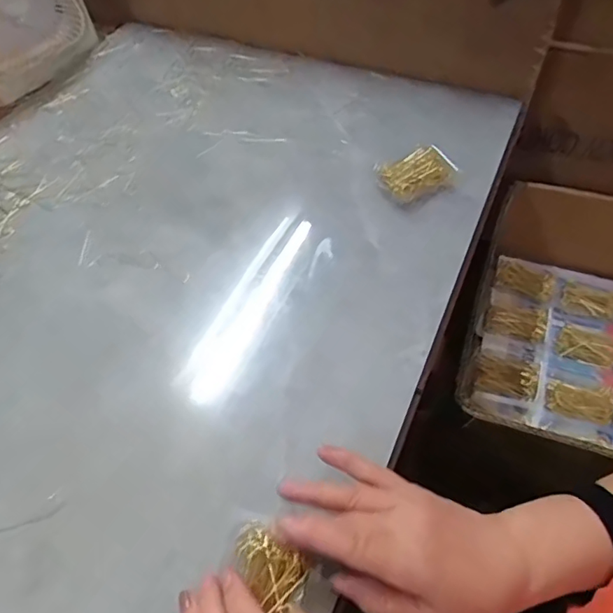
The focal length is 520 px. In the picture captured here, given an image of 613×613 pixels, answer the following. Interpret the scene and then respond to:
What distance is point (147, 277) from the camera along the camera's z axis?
50.9 cm

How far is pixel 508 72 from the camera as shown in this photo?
61.4cm

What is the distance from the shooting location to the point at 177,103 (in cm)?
68.2

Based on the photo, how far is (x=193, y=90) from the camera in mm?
699

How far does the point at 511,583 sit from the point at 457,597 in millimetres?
38

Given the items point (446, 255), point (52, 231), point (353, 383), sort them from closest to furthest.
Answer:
point (353, 383) < point (446, 255) < point (52, 231)

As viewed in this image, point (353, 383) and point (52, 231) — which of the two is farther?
point (52, 231)

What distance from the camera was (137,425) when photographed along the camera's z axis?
41.0 centimetres

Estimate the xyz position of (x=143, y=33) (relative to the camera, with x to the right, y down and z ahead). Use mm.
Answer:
(-251, -420, 791)

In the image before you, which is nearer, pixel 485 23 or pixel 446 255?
pixel 446 255

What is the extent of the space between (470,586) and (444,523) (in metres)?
0.04

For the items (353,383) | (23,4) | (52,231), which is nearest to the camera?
(353,383)

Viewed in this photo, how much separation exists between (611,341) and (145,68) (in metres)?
0.73

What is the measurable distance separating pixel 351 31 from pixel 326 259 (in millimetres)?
401

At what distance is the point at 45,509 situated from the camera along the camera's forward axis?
0.38 metres

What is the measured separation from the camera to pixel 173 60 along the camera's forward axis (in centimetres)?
74.2

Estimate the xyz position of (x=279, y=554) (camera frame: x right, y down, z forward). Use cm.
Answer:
(-1.7, 15.7, 33.4)

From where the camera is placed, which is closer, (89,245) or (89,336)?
(89,336)

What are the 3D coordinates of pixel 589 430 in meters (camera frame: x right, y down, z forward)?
(0.316, 0.138, 0.571)

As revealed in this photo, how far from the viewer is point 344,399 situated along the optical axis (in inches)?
16.86

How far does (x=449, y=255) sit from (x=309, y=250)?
13.6 cm

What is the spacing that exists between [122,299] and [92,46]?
0.50m

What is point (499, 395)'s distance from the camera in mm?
610
